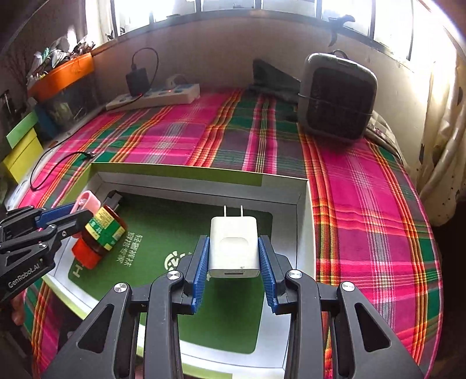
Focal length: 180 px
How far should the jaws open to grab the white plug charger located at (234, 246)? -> Around 3.1 cm, I'd say.
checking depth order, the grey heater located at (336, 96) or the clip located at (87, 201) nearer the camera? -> Pretty sure it's the clip.
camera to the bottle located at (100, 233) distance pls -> Looks like 11.7 cm.
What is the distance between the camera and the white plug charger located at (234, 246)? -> I'd estimate 11.2 cm.
